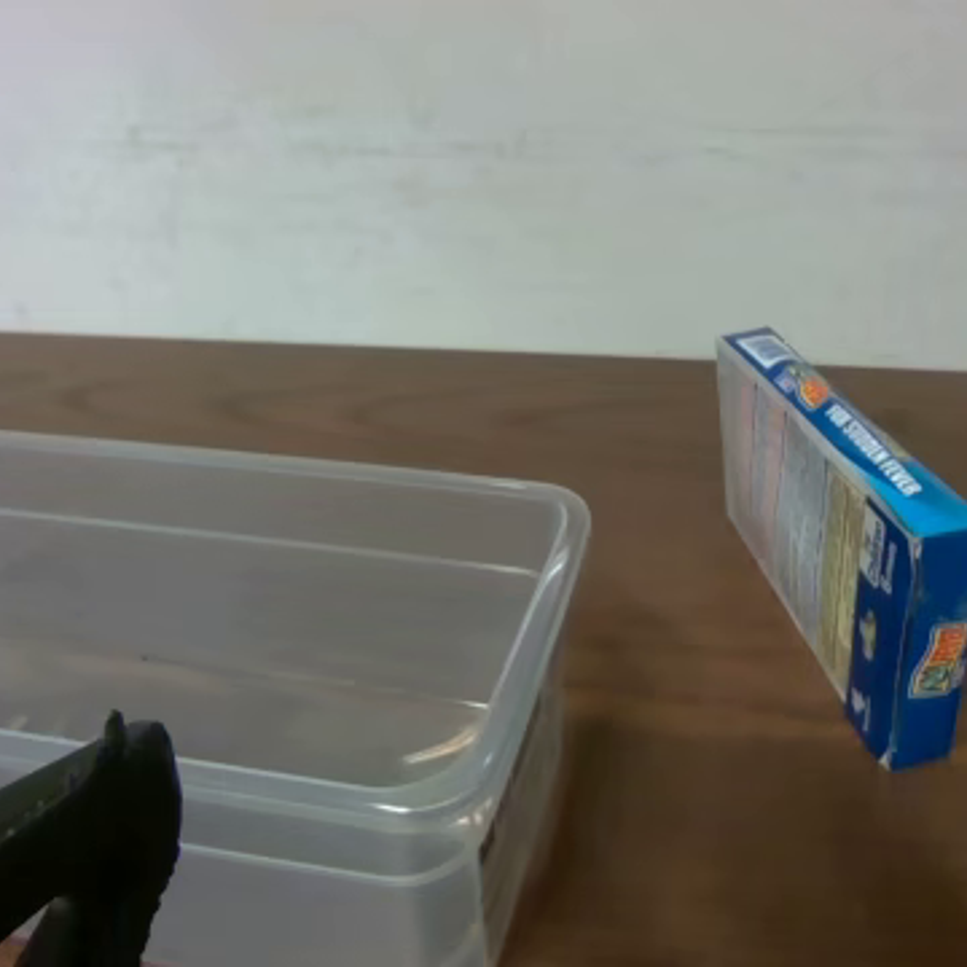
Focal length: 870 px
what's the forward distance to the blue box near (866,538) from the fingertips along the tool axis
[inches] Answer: 7.0 in.
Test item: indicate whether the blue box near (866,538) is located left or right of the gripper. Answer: Right.
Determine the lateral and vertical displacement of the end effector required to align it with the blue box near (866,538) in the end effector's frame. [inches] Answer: 3.3 in to the right; 2.5 in down.
